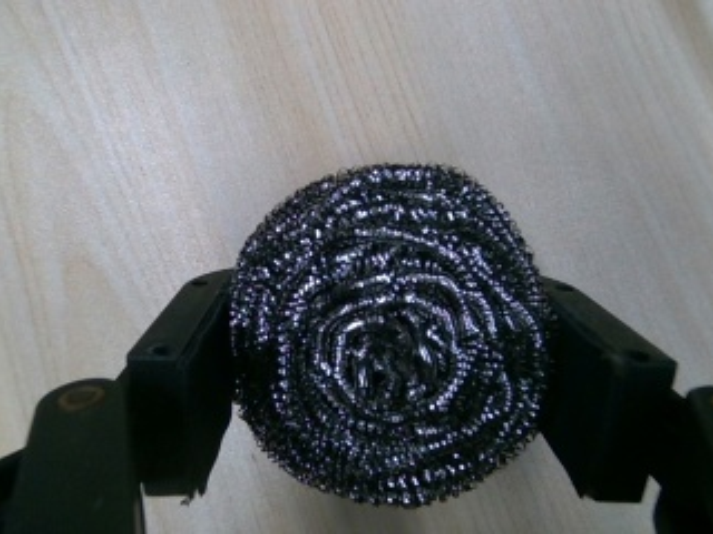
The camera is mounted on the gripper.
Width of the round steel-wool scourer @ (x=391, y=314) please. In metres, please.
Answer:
0.042 meters
